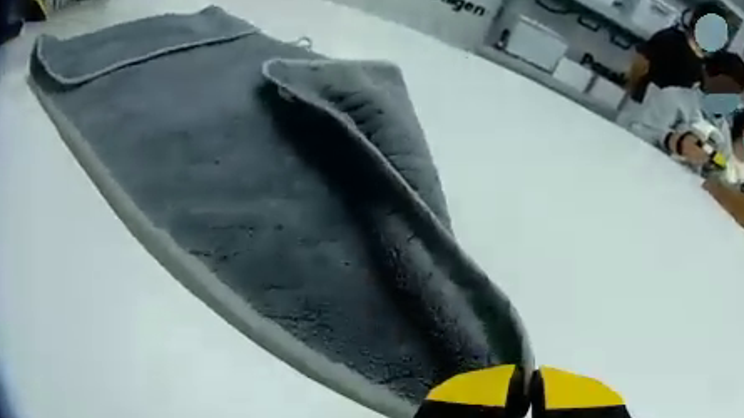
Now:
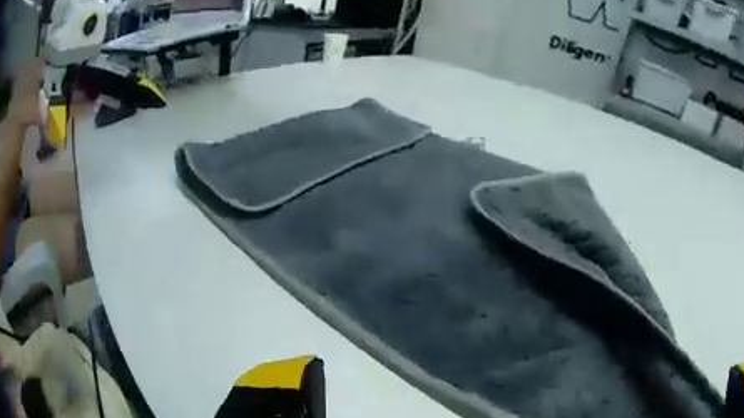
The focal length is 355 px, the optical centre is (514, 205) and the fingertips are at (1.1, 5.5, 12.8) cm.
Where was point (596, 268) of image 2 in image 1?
[360, 131]
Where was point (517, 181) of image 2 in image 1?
[319, 62]
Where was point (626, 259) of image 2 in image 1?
[404, 126]
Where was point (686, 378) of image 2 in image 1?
[454, 276]
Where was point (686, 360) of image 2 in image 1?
[457, 254]
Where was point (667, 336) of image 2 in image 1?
[434, 220]
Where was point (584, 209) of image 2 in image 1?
[388, 96]
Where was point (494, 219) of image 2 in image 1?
[275, 83]
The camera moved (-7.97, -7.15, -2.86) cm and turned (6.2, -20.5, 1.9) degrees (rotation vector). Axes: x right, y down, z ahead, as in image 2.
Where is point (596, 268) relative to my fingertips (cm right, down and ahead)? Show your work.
In image 1: (360, 131)
Lens distortion: too large to triangulate
Depth ≈ 25.7 cm
Right of the camera ≈ 6.1 cm
Down from the camera ≈ 4.7 cm
Offset = (right, down, depth) − fingertips = (6.1, 4.7, 25.7) − (1.1, 5.5, 12.8) = (5.0, -0.8, 12.9) cm
Between the fingers? no
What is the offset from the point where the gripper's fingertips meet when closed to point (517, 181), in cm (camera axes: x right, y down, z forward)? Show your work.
In image 1: (319, 62)
Lens distortion: too large to triangulate
Depth ≈ 37.4 cm
Right of the camera = (x − centre x) × depth ÷ focal length = (517 − 514) × 37.4 ÷ 355 = 0.3 cm
Down from the camera = (y − centre y) × depth ÷ focal length = (181 − 205) × 37.4 ÷ 355 = -2.5 cm
Offset = (right, down, depth) − fingertips = (0.3, -2.5, 37.4) − (1.1, 5.5, 12.8) = (-0.8, -8.0, 24.6) cm
Between the fingers? no
